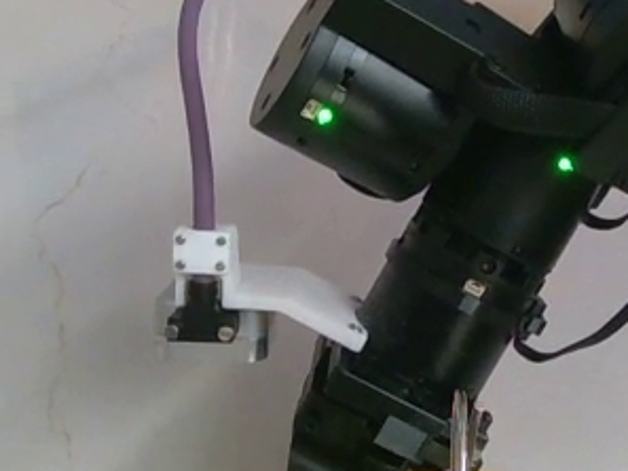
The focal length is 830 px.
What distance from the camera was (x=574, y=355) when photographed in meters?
0.469

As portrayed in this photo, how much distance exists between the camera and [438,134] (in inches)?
10.46

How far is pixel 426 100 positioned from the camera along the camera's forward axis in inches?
10.34

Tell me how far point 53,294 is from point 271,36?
0.330 metres

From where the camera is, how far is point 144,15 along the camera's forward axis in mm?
692

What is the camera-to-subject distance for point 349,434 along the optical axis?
0.292m

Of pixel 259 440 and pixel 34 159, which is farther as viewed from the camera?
pixel 34 159

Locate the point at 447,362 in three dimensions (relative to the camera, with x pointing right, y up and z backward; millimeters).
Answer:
(47, -44, -288)

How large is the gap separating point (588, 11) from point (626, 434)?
0.876ft

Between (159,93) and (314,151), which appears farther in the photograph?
(159,93)

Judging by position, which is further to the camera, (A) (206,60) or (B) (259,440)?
(A) (206,60)

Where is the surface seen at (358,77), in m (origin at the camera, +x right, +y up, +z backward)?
(0.014, 0.049, -0.258)

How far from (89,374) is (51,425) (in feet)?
0.104

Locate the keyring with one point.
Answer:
(457, 448)

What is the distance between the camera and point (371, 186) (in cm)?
28.4

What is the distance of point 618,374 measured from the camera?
46.2 centimetres

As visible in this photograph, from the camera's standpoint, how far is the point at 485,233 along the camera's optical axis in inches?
10.99

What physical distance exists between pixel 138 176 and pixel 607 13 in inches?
14.03
